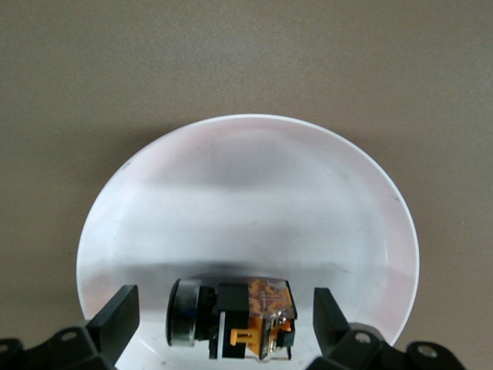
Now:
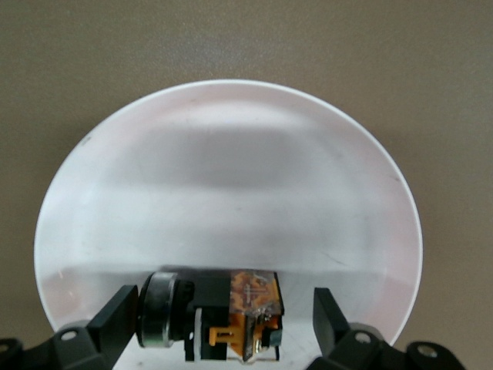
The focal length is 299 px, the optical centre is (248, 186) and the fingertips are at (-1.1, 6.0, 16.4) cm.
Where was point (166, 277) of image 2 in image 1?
[191, 283]
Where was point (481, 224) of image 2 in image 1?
[473, 236]
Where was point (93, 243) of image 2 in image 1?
[127, 250]
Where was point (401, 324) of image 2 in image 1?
[401, 325]
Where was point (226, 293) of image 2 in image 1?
[245, 299]
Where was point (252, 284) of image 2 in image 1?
[266, 290]
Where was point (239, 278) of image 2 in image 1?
[255, 285]
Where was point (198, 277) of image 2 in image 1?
[219, 284]
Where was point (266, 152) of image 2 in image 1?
[281, 173]
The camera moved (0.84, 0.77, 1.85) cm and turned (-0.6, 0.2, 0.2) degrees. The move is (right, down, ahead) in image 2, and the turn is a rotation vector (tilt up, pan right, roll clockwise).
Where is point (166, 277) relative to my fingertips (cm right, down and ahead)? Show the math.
In image 1: (191, 283)
Lens distortion: small
Without the rotation = (191, 283) rotated by (0.6, -0.2, -0.2) degrees = (190, 280)
Shift in x = 190 - 166 = 24 px
Pixels from centre = 190 - 248 = -58 px
Depth = (focal length × move right - pixels from centre × move ahead) / shift = (299 × 0.84 - (-58) × 1.85) / 24 = (251.16 - (-107.3)) / 24 = 358.46 / 24 = 14.9 cm
Right of the camera = (x - centre x) × depth / focal length = (166 - 248) × 14.9 / 299 = -4.1 cm
Down from the camera = (y - centre y) × depth / focal length = (277 - 186) × 14.9 / 299 = 4.5 cm
From the fingertips = (right, down, depth) - fingertips = (-4.1, 4.5, 14.9) - (-1.1, 6.0, 16.4) = (-3.0, -1.5, -1.5) cm
Between the fingers? maybe
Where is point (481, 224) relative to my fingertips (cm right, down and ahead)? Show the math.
In image 1: (473, 236)
Lens distortion: small
Without the rotation = (473, 236) rotated by (0.6, -0.2, -0.2) degrees = (471, 232)
Shift in x = 471 - 481 = -10 px
Pixels from centre = 471 - 248 = 223 px
Depth = (focal length × move right - pixels from centre × move ahead) / shift = (299 × 0.84 - 223 × 1.85) / (-10) = (251.16 - 412.55) / (-10) = -161.39 / (-10) = 16.1 cm
Right of the camera ≈ 12.7 cm
Down from the camera ≈ 2.1 cm
From the fingertips = (right, down, depth) - fingertips = (12.7, 2.1, 16.1) - (-1.1, 6.0, 16.4) = (13.8, -3.9, -0.3) cm
Between the fingers? no
